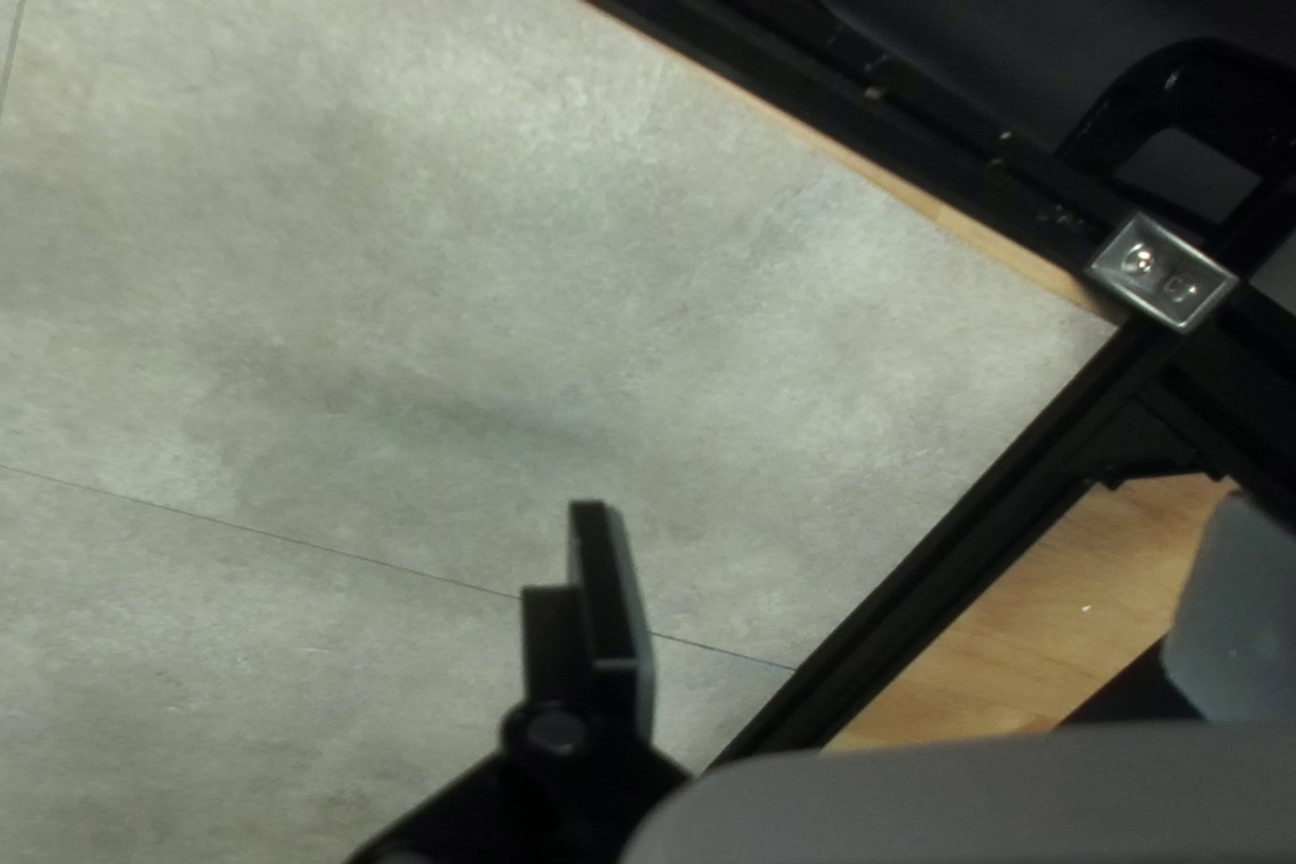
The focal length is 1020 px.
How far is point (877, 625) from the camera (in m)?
0.368
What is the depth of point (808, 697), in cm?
38.9
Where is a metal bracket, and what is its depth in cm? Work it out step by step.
Position in the image: (1148, 264)
Opposite edges: (1109, 239), (1212, 309)
Size in the image = sqrt((1212 - 1109)^2 + (309 - 239)^2) = 125 px
Real size: about 3.4 cm
Depth = focal length * real size / size in the image = 1020 * 3.4 / 125 = 27.7 cm
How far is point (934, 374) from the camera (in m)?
0.308
